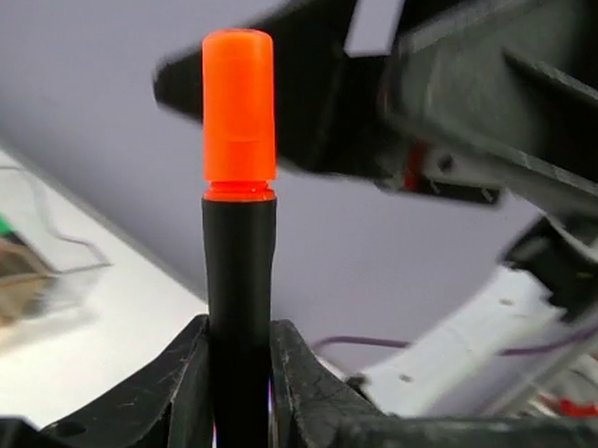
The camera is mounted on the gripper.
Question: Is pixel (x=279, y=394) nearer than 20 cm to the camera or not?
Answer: yes

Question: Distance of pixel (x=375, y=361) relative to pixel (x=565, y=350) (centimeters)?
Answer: They're about 25.6 cm apart.

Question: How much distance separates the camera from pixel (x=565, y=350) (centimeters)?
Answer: I'd estimate 74.0 cm.

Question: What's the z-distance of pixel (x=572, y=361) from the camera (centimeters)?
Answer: Maybe 73.8 cm.

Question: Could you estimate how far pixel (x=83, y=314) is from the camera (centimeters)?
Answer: It's roughly 55.4 cm from the lens.

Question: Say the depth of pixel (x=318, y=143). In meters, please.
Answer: Roughly 0.213 m.

